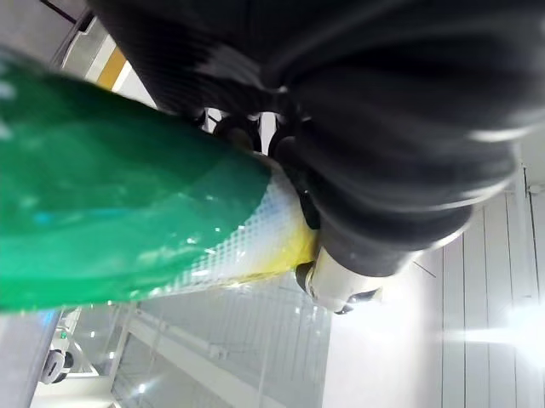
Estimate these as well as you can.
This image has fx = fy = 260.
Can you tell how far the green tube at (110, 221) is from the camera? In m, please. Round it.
Approx. 0.05 metres
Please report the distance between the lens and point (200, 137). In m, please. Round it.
Approx. 0.06 metres
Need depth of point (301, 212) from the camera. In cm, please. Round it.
Approx. 8 centimetres
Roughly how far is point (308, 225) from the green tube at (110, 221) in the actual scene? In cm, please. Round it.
Approx. 6 centimetres
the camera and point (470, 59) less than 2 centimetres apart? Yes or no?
No
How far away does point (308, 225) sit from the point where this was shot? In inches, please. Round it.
Approx. 3 inches
